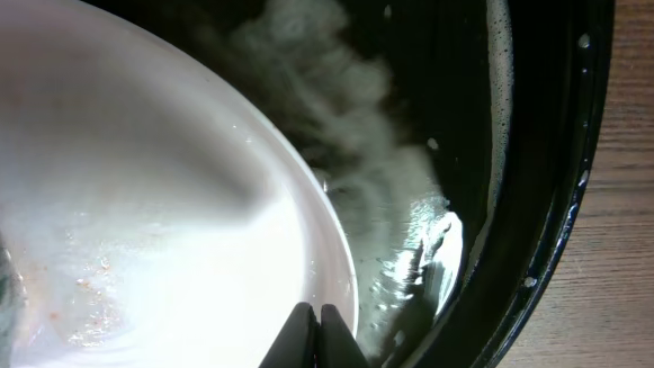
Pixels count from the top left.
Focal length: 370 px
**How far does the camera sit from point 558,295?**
Approx. 0.155 m

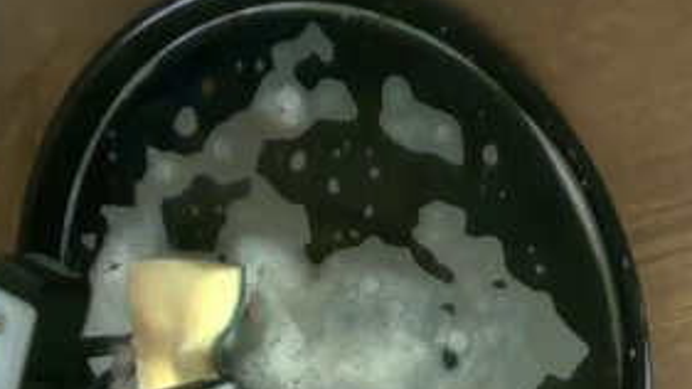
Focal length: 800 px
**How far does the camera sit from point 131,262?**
Approx. 0.470 m

